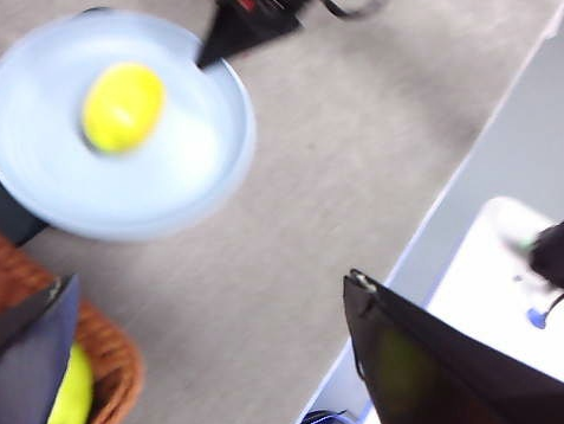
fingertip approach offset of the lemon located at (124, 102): 0.312 m
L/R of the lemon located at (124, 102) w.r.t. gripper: left
